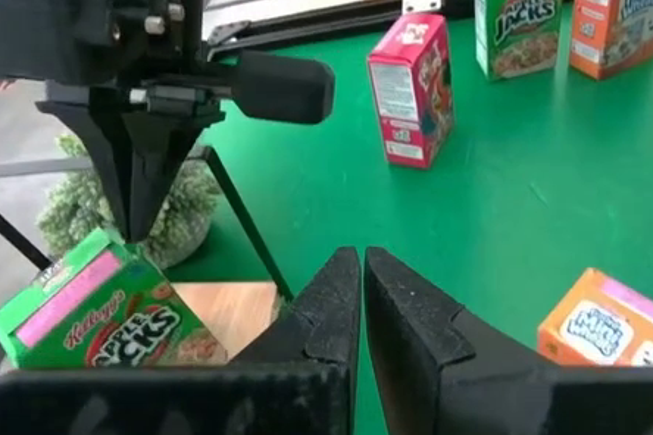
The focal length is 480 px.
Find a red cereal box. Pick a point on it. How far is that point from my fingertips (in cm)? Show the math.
Where the fingertips would meet: at (361, 267), depth: about 11.0 cm
Red cereal box: at (409, 59), depth: about 37.1 cm
Ahead = object depth - fingertip depth = 37.1 - 11.0 = 26.1 cm
Right of the fingertips: about 6.2 cm
Down from the fingertips: about -11.6 cm
Distance = sqrt(ahead^2 + right^2 + down^2) = sqrt(26.1^2 + 6.2^2 + (-11.6)^2) = 29.2 cm
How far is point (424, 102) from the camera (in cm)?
40.4
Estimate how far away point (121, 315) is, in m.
0.240
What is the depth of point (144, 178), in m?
0.228
